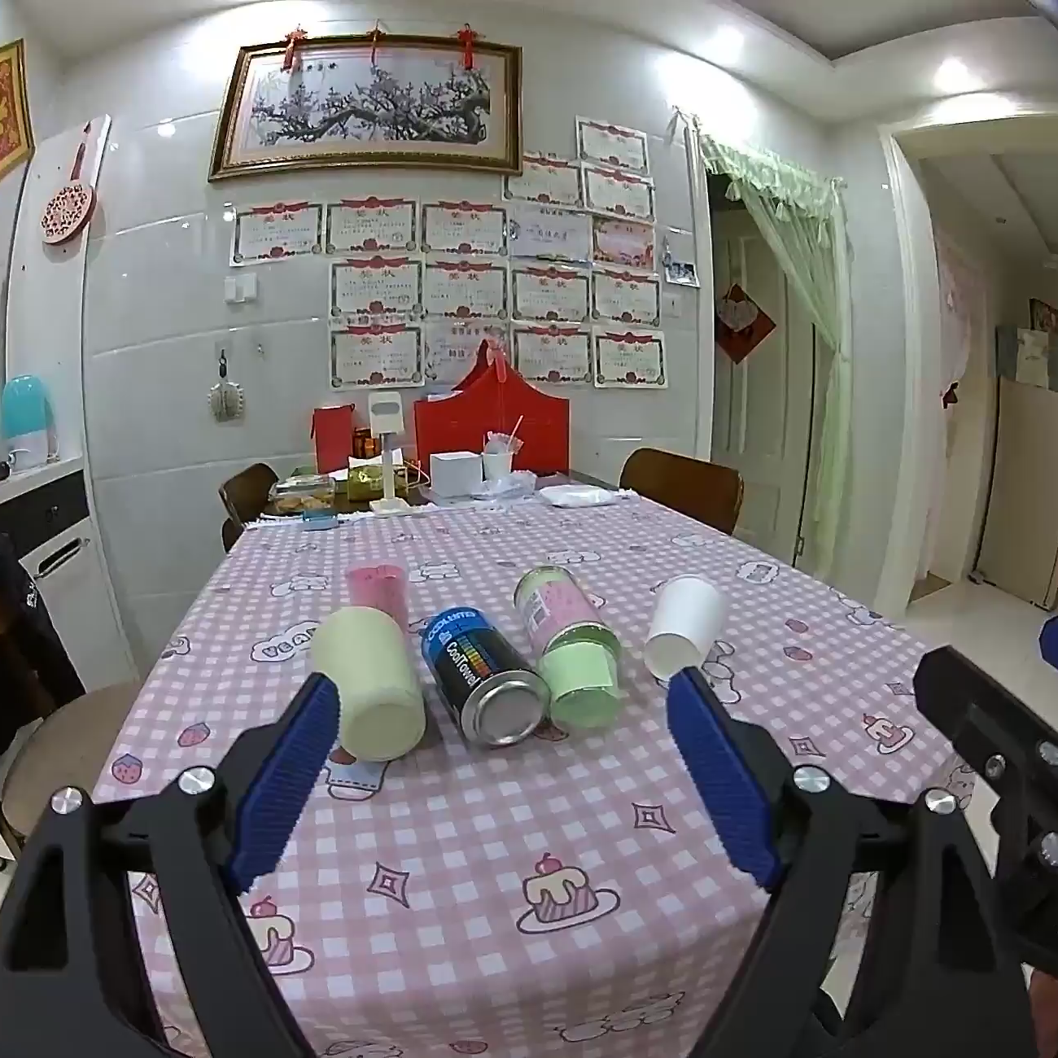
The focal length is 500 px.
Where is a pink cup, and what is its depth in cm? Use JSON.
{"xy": [376, 585], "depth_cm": 46.1}
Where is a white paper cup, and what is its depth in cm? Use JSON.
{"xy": [688, 618], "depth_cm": 40.4}
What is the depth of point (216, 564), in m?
1.370
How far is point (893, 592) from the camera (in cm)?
186.3
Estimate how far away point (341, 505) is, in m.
1.009
